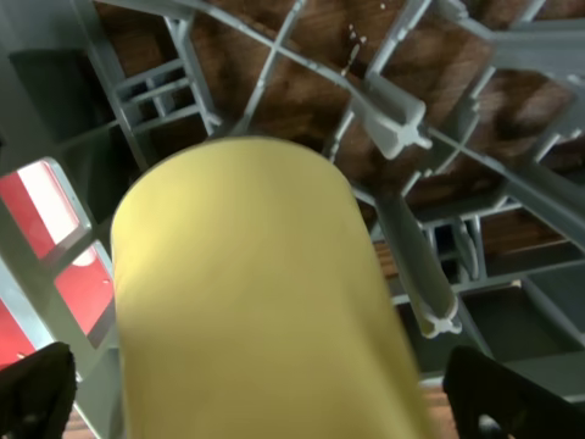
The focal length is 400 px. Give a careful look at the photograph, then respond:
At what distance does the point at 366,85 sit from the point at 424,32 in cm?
3.8

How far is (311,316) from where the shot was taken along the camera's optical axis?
0.078 m

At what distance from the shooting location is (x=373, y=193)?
177 mm

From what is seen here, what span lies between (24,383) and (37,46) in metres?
0.110

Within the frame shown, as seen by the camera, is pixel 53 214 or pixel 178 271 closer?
pixel 178 271

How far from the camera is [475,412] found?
0.281 ft

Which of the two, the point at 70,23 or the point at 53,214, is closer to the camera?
the point at 70,23

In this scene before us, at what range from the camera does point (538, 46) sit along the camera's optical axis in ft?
0.433

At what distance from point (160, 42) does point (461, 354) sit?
159mm

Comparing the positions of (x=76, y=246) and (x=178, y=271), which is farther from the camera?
(x=76, y=246)

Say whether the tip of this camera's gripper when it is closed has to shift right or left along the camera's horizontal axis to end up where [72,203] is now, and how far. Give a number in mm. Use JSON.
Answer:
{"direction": "left", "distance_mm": 67}

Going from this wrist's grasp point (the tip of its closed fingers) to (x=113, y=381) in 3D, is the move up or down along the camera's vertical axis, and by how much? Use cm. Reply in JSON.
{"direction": "down", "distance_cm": 2.1}

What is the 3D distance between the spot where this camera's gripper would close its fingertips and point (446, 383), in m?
0.046

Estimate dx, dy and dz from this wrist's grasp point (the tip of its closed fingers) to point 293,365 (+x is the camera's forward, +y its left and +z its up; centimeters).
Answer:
(-2.1, -0.8, 0.8)

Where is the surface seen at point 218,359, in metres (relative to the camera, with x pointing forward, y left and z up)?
(0.073, 0.014, -0.026)

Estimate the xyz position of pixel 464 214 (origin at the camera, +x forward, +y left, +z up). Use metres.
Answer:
(0.177, -0.074, 0.002)

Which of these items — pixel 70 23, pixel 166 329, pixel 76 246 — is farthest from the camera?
pixel 70 23

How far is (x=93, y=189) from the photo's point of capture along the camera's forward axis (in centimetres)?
14.0

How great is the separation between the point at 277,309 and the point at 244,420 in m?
0.021

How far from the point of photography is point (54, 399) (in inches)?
3.23

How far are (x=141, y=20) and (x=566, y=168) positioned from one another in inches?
7.55

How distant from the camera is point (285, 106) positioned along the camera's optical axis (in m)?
0.169

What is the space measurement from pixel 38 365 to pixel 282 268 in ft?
0.176

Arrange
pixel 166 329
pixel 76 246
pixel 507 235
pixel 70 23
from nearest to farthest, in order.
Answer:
pixel 166 329 < pixel 76 246 < pixel 70 23 < pixel 507 235

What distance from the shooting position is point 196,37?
15.8cm

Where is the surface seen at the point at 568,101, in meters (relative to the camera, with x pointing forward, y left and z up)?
(0.164, -0.109, 0.046)

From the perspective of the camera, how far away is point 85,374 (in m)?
0.118
